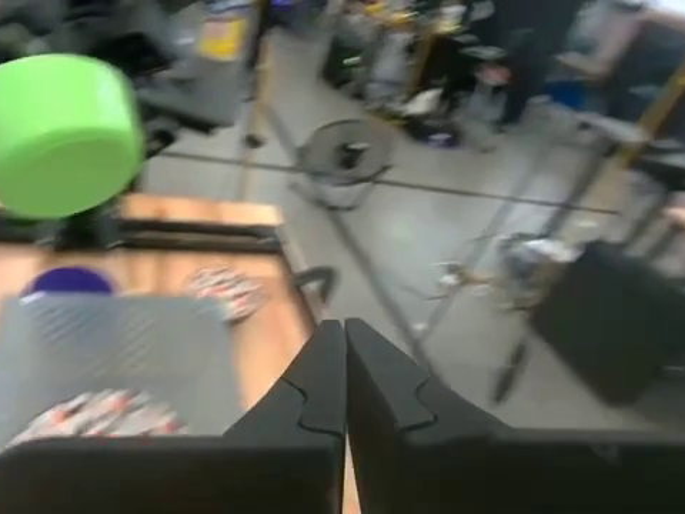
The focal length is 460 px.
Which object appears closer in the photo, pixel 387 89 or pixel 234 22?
pixel 234 22

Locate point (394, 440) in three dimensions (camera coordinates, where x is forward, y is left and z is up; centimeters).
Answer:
(6.6, -0.7, -2.6)

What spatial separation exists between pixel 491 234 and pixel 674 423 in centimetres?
157.8

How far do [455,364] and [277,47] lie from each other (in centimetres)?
497.8

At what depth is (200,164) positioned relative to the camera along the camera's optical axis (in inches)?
117.31

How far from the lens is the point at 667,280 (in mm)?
2322

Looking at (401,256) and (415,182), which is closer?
(401,256)

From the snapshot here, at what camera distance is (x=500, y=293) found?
9.323 feet

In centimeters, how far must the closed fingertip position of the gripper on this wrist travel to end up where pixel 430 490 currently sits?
5.6

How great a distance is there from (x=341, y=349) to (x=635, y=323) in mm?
2556

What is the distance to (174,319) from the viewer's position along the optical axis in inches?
19.77

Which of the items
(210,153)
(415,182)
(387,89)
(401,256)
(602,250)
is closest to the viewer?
(602,250)

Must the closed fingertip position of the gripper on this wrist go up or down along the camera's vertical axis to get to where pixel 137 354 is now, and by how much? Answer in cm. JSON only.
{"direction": "down", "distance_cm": 7.9}

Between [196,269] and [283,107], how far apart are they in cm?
372.9

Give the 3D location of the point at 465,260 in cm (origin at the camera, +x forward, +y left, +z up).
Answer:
(309.2, -79.3, -2.4)

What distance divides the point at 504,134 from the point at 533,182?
1176mm

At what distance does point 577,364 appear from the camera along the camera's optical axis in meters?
2.446

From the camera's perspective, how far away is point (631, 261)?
238.4cm

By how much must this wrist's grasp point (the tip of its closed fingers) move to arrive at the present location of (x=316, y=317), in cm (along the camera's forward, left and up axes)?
(69.2, 4.8, -8.6)

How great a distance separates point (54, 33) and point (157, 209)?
0.612m

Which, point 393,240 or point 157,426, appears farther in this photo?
point 393,240

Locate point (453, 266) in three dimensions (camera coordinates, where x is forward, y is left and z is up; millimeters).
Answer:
(2960, -680, -59)

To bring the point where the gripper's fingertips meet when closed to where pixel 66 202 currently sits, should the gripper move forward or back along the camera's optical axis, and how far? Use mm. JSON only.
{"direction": "forward", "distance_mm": 190}

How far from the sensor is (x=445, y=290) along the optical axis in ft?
8.850

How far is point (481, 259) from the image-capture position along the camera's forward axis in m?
3.162

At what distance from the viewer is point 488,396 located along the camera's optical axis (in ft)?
6.851

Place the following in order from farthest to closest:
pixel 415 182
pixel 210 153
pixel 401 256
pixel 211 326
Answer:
pixel 415 182, pixel 210 153, pixel 401 256, pixel 211 326
